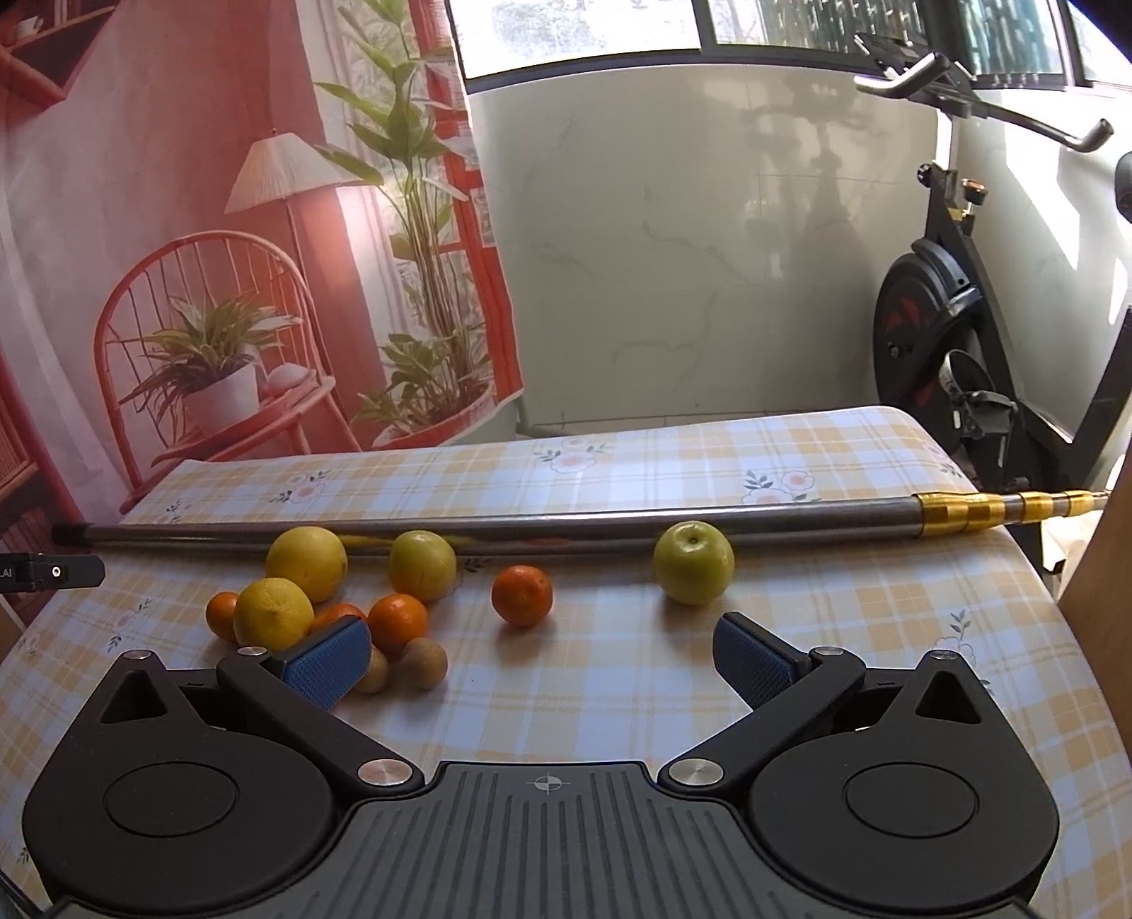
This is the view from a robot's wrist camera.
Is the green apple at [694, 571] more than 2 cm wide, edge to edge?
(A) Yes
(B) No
(A)
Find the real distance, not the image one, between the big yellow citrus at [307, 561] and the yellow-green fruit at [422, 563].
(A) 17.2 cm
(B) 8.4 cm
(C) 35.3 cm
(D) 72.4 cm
(B)
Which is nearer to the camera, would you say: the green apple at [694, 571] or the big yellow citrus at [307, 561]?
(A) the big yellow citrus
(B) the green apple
(B)
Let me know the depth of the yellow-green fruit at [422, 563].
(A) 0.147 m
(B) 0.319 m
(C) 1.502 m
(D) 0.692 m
(B)
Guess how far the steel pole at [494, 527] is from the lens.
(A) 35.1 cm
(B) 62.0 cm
(A)
